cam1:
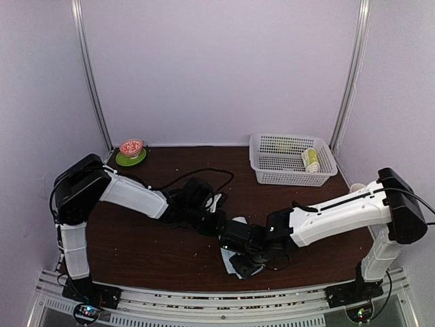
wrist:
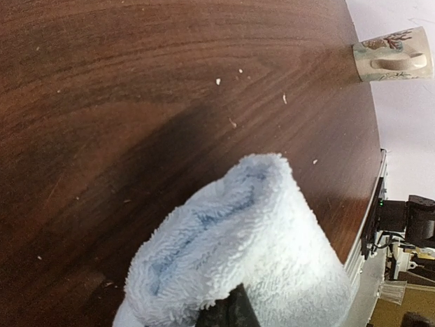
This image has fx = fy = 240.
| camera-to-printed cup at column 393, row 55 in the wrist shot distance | 27.1 centimeters |
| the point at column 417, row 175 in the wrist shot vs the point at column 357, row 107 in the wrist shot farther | the point at column 417, row 175 in the wrist shot |
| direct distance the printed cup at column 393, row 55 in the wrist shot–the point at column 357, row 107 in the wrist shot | 11.2 centimeters |
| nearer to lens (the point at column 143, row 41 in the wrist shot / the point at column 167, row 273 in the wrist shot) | the point at column 167, row 273 in the wrist shot |
